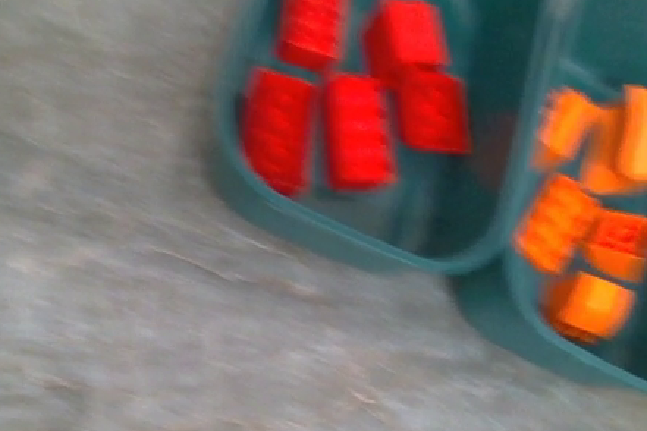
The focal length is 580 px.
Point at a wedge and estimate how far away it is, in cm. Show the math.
Position in the image: (646, 110)
Edge pixels: (646, 88), (646, 183)
Size in the image = 183 - 88 = 95 px
True size ~ 6.6 cm
Depth = focal length * true size / size in the image = 580 * 6.6 / 95 = 40.3 cm
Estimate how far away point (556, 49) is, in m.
0.325
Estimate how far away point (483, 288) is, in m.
0.316
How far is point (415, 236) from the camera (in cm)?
35.0
